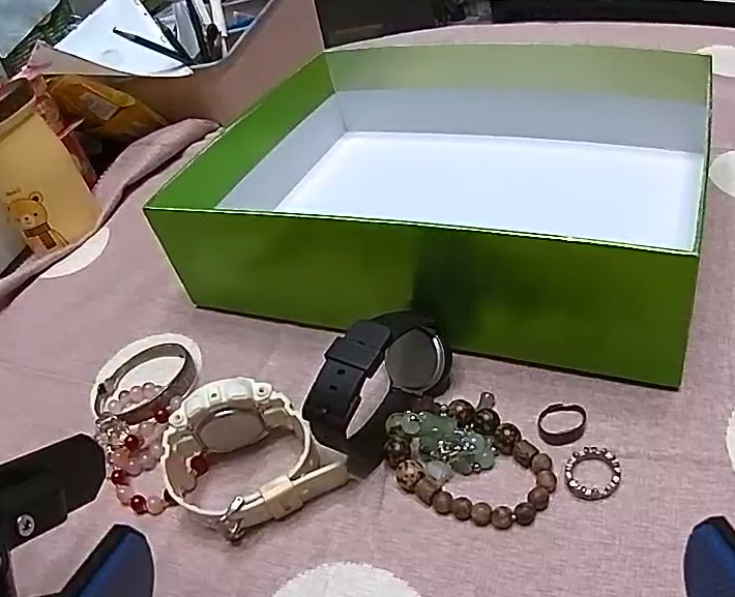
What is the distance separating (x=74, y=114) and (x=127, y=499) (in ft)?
1.36

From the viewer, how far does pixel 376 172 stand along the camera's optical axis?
0.44 m

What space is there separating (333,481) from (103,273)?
0.27 meters

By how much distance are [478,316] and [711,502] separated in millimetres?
125

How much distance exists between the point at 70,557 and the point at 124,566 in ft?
0.66

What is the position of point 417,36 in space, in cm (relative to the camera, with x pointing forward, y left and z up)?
(62.3, -4.8, 27.3)

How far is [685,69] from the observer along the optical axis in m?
0.34

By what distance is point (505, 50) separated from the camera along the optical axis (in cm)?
38.6

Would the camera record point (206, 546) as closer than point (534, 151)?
Yes

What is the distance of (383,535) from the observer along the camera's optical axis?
234 millimetres

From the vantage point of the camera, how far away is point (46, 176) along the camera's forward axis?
452 mm

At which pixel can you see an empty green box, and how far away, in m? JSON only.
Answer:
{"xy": [432, 274], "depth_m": 0.267}

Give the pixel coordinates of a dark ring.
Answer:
[561, 422]

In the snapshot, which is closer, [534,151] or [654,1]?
[534,151]

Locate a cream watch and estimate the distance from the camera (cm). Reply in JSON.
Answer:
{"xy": [245, 450], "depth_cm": 28.3}

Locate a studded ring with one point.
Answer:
(594, 473)

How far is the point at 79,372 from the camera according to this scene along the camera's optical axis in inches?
14.12

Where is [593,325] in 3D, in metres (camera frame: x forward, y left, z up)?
(0.244, -0.090, -0.010)

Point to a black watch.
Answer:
(380, 378)

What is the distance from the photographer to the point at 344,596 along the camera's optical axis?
8.60 inches

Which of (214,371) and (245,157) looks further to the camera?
(245,157)

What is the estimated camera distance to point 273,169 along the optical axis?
0.42m
